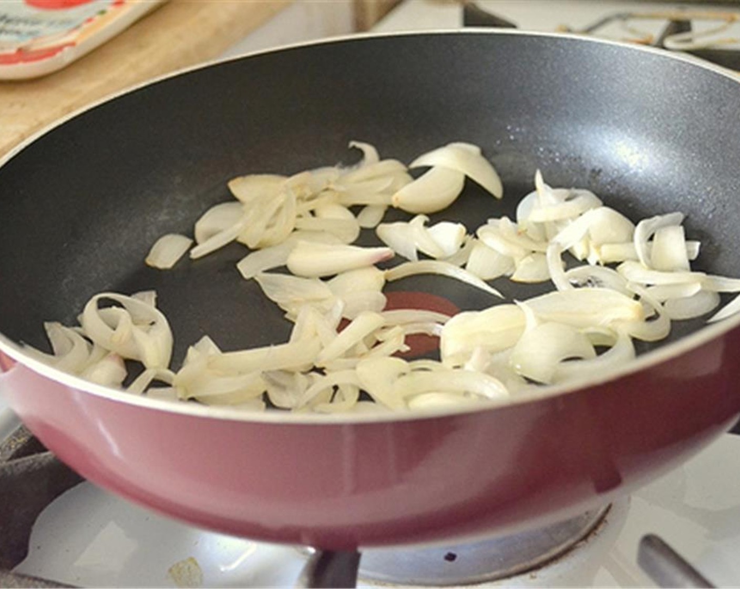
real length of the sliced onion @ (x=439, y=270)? 1.6 inches
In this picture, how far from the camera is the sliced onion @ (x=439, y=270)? 22.9 inches
